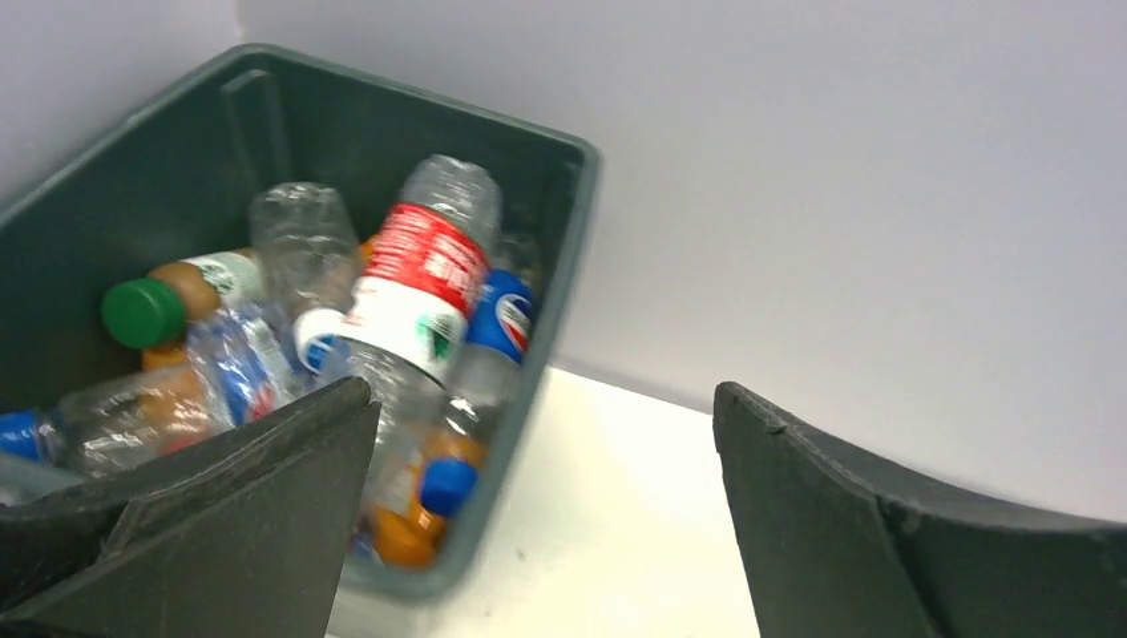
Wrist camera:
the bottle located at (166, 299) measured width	3.8cm.
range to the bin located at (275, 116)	42.5cm.
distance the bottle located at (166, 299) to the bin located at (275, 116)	16.9cm.
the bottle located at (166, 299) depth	33.4cm.
